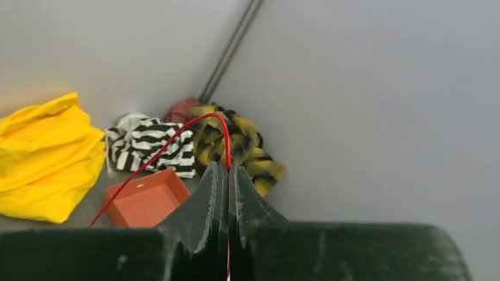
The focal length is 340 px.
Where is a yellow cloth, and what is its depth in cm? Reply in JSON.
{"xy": [30, 164], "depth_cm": 68.6}
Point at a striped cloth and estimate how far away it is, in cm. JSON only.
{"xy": [138, 136], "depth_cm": 88.8}
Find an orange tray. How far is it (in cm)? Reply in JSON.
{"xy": [150, 197], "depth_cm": 85.9}
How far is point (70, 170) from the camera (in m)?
0.75
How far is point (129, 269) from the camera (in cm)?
3.1
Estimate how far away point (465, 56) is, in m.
0.64
